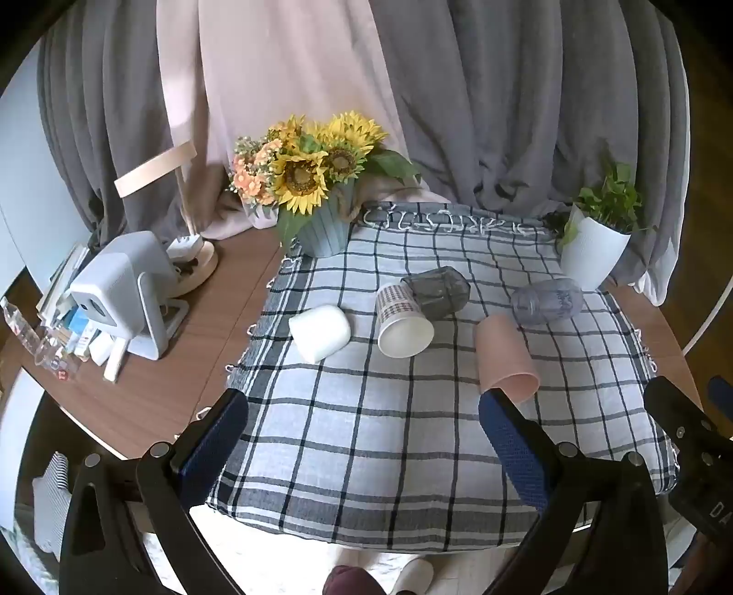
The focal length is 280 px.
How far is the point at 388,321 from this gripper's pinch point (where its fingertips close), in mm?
220

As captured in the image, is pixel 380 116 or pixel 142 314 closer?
pixel 142 314

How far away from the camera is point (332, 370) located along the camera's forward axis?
1.240ft

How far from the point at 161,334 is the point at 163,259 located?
5.01 inches

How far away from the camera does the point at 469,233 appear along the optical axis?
0.597 metres

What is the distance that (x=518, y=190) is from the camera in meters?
0.510

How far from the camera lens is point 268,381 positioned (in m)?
0.368

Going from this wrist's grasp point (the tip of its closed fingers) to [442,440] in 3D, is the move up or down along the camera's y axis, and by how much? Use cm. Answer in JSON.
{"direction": "down", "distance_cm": 11.9}

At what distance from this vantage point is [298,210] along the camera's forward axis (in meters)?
0.404

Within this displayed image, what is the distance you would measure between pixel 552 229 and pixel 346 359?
22.63 inches

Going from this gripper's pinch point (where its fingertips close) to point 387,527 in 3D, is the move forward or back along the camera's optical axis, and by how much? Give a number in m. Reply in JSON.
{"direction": "forward", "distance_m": 0.101}

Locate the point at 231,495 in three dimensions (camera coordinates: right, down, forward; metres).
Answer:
(-0.155, 0.218, 0.252)

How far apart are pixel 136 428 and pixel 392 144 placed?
2.332ft

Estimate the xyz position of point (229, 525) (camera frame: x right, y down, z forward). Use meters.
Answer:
(-0.160, 0.258, 0.235)

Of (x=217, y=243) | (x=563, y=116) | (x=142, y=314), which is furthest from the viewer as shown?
(x=217, y=243)

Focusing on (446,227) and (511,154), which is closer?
(511,154)

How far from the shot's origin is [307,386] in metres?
0.361

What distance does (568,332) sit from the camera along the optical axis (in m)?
0.391

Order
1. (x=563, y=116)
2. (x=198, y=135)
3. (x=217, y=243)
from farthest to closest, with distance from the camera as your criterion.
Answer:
(x=217, y=243) > (x=198, y=135) > (x=563, y=116)

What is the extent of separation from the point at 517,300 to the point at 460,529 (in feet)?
1.117

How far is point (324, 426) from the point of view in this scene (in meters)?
0.321

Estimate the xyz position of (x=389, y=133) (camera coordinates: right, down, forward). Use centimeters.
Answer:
(5.3, -36.4, 49.4)

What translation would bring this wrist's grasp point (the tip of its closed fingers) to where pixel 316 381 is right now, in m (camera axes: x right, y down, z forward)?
(-0.062, 0.059, 0.236)

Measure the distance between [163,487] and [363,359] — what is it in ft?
1.133

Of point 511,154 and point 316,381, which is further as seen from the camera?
point 511,154

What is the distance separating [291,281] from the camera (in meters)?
0.515

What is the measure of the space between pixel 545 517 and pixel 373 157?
1.806 feet
